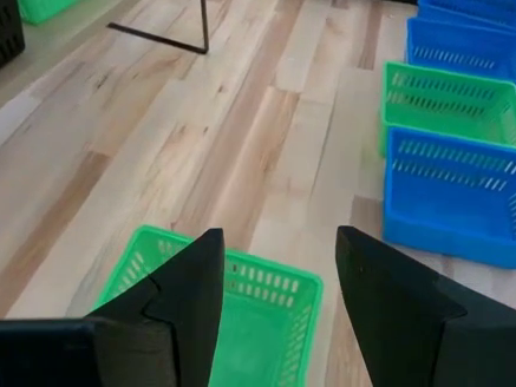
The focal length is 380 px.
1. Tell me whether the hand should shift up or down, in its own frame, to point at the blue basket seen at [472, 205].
down
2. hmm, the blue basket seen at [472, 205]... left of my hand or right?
right
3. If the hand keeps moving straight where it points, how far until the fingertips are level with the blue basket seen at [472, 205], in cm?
around 27.2 cm
